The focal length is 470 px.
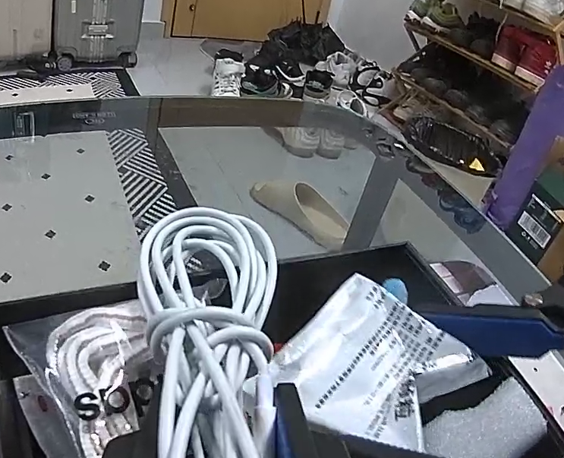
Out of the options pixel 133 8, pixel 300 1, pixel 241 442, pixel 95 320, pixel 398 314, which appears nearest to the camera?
pixel 241 442

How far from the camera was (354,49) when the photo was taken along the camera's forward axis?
2.450 meters

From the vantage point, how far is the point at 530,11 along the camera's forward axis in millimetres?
1212

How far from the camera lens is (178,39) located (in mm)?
2227

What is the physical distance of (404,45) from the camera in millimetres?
2121

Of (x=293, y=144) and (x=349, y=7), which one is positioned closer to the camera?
(x=293, y=144)

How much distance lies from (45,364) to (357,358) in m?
0.101

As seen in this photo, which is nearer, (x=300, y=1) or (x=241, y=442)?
(x=241, y=442)

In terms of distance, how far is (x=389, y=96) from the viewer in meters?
1.945

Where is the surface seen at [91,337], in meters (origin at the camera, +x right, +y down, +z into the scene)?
(-0.055, 0.031, 0.125)

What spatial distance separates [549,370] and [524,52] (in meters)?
1.372

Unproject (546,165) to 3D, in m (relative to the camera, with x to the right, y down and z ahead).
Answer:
(0.823, -0.214, 1.278)

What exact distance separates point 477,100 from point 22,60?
171.1 cm

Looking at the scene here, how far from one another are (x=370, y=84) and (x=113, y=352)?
2027 mm

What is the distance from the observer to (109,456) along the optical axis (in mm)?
83

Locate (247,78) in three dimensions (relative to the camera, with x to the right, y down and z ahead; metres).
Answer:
(-0.120, -0.561, 1.675)

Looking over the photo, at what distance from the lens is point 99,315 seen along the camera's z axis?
0.133 metres

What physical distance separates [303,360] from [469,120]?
5.217 feet

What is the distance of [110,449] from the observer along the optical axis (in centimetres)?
8.6

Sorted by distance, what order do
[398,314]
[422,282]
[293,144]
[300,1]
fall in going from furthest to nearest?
[300,1]
[293,144]
[422,282]
[398,314]

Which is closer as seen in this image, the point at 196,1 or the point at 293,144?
the point at 293,144

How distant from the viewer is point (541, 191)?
1.272m

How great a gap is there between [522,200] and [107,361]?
1478 mm
